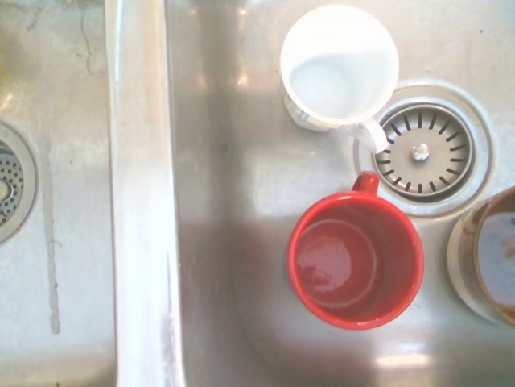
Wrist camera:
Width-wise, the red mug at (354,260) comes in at 9.4 cm.
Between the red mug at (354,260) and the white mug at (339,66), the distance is 16.6 cm.
